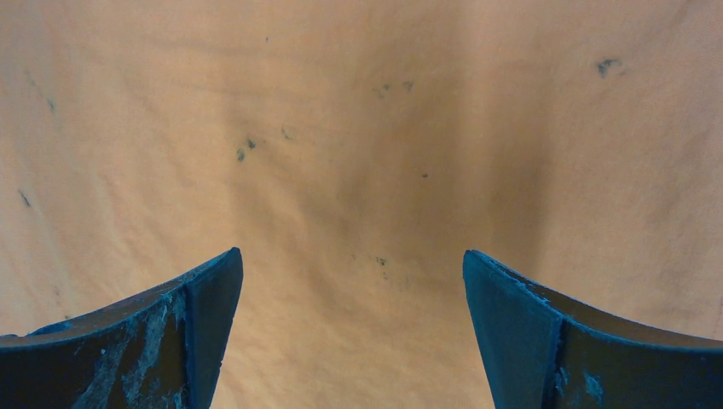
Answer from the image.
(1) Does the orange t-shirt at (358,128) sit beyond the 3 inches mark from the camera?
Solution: yes
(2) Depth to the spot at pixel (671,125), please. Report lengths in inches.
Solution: 5.3 inches
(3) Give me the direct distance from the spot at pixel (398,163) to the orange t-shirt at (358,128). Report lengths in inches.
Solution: 1.0 inches
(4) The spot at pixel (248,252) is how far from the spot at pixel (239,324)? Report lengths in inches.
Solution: 1.8 inches
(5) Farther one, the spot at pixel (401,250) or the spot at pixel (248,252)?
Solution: the spot at pixel (248,252)
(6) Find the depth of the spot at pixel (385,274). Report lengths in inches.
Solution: 7.1 inches
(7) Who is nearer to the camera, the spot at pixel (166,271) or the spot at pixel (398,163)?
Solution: the spot at pixel (398,163)
